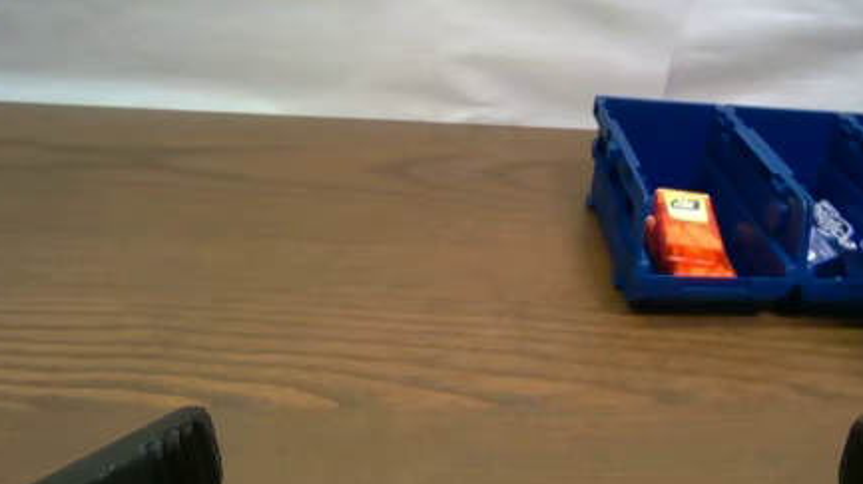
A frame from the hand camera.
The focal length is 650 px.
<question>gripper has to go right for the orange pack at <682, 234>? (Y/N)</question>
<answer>Y</answer>
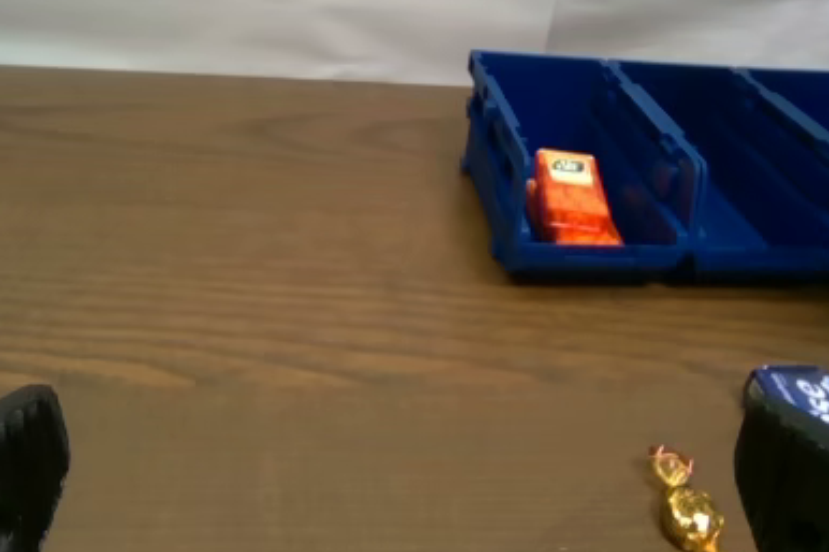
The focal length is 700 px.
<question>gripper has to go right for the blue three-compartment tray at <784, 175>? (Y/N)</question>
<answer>Y</answer>
